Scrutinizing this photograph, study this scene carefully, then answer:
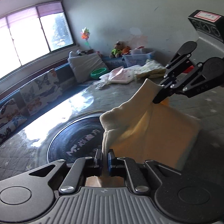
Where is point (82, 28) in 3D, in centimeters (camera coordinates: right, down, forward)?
(-59.6, -180.0, 228.4)

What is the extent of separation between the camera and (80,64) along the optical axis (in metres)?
1.91

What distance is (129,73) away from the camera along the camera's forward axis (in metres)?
0.58

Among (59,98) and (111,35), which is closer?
(59,98)

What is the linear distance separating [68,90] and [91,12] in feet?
5.29

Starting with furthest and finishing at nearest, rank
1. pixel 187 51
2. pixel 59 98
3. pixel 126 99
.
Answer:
1. pixel 59 98
2. pixel 126 99
3. pixel 187 51

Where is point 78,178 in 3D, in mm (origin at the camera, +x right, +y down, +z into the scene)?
(-19, 39, 67)

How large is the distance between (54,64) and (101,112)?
209.6 cm

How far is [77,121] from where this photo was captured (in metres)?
0.43

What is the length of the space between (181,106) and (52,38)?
297.3 cm

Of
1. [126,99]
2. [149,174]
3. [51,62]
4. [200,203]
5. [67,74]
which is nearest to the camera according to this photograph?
[200,203]

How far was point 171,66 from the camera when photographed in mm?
229

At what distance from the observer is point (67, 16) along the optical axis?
2279 mm

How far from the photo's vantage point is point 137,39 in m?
1.74

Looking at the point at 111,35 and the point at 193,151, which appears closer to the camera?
the point at 193,151

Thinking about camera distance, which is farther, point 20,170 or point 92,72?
point 92,72

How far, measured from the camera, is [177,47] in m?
1.40

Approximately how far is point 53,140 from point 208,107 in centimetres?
49.8

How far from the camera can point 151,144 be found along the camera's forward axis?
17.4 centimetres

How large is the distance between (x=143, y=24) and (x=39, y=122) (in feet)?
6.07

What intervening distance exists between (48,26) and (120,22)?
1.66 m

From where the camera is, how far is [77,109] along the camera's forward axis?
1.635 feet

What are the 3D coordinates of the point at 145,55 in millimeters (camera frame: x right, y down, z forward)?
(452, -752, 1544)
